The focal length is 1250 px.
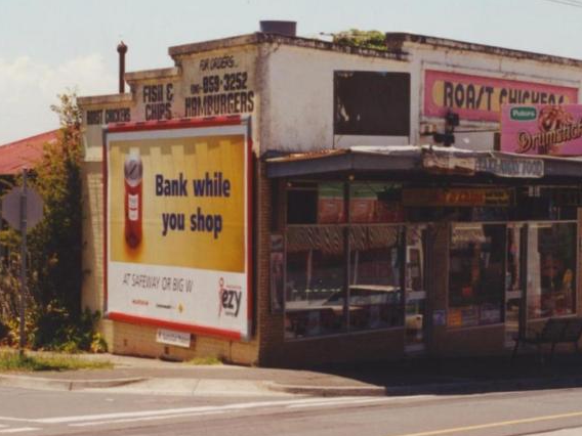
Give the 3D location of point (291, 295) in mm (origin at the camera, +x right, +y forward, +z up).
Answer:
(9, 22158, -1372)

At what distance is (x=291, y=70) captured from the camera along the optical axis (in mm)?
21964

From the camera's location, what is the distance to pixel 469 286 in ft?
84.7

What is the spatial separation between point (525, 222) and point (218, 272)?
25.8 ft

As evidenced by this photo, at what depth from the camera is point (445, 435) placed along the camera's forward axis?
14.5 meters

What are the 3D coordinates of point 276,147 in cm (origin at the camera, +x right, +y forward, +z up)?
(-26, 2175, 121)

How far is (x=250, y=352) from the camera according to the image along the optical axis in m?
22.0

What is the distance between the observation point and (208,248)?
22.9m

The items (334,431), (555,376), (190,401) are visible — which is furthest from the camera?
(555,376)

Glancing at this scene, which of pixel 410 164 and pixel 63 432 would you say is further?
pixel 410 164

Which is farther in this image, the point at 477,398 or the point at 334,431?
the point at 477,398

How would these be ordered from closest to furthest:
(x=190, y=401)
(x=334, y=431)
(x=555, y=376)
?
(x=334, y=431), (x=190, y=401), (x=555, y=376)

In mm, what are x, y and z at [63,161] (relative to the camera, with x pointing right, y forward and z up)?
(-4847, 26802, 1206)

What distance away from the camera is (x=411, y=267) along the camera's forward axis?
24415 mm

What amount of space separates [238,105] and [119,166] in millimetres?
4415

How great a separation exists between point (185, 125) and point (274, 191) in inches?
104

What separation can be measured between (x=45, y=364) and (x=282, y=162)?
5560 mm

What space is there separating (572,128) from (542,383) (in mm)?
5896

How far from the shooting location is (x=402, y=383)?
20652 millimetres

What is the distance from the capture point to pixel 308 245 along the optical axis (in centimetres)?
2232

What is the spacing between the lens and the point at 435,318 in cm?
2489

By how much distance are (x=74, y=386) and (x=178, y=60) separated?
22.5ft

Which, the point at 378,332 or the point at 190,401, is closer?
the point at 190,401
